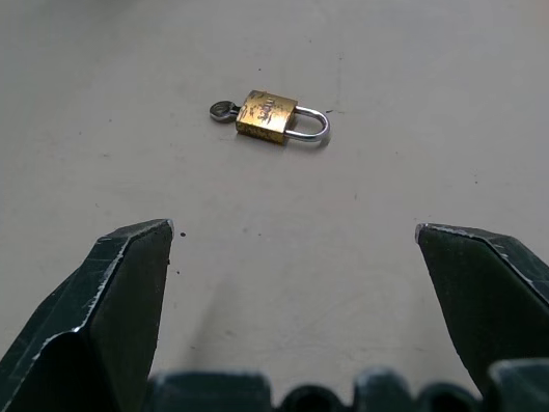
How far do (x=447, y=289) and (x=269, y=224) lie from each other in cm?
8.3

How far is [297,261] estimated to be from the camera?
153mm

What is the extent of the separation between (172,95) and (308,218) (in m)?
0.10

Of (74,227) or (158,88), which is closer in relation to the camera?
(74,227)

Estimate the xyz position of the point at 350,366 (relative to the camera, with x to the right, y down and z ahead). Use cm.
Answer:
(2.4, 5.1, 13.0)

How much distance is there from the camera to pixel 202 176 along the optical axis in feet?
0.58

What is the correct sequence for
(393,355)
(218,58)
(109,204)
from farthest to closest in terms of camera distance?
(218,58)
(109,204)
(393,355)

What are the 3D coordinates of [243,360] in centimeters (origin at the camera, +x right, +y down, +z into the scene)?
(-1.0, 5.0, 13.1)

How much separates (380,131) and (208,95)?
87 millimetres

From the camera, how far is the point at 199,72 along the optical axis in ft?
0.71

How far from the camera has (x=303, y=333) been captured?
13.7 centimetres

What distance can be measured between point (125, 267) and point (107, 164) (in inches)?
4.92

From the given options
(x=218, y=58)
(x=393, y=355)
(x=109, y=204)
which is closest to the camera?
(x=393, y=355)

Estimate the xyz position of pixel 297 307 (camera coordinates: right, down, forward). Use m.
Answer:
(0.008, 0.035, 0.142)

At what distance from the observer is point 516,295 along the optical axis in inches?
2.66

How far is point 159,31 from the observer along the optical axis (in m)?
0.24

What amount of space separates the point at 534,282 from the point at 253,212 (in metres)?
0.11

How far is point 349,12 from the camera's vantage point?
9.93 inches

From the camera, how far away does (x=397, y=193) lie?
17.2 centimetres

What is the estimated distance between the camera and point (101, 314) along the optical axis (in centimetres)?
6.0

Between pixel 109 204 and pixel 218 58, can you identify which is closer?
pixel 109 204

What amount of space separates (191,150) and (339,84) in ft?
0.28
